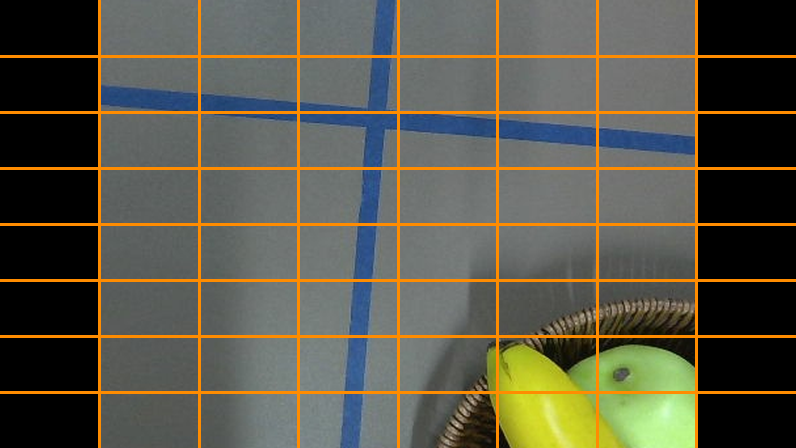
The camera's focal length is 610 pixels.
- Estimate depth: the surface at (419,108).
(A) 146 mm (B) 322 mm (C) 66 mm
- B
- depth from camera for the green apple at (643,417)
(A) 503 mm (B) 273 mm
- B
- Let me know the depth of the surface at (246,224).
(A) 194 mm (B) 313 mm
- B
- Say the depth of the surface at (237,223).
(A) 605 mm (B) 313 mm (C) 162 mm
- B
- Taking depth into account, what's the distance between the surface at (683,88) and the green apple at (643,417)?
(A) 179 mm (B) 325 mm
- A
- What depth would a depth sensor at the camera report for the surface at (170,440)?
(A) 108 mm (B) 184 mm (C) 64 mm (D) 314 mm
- D
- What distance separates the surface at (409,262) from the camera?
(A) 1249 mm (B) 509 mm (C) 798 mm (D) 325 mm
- D
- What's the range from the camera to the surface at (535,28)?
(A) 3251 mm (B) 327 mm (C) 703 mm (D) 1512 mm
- B
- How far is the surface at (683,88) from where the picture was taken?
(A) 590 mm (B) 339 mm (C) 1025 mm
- B
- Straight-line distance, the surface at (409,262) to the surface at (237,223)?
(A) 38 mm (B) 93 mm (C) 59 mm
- B
